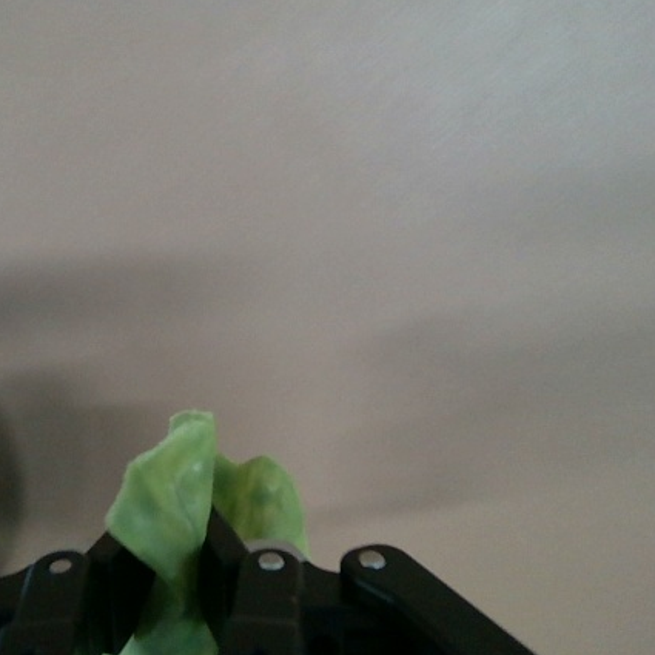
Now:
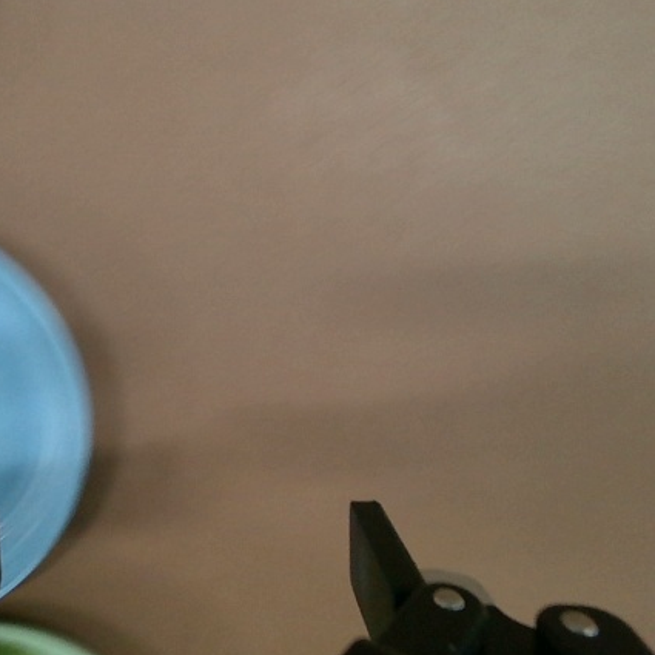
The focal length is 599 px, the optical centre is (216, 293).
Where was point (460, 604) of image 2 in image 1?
on the gripper
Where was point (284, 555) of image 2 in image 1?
hidden
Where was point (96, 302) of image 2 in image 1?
out of view
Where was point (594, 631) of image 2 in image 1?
on the gripper
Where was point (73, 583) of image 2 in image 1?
out of view
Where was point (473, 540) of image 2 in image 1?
hidden
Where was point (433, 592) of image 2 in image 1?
on the gripper
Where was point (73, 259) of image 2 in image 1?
out of view
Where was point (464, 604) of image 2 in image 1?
on the gripper
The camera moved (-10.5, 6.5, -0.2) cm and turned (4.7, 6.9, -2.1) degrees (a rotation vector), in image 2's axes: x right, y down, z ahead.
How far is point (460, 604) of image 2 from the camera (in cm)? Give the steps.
In image 1: it moves with the camera, so can't triangulate
Estimated depth: about 10.1 cm
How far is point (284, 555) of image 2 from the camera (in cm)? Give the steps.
In image 1: hidden, so can't triangulate
Estimated depth: about 30.9 cm
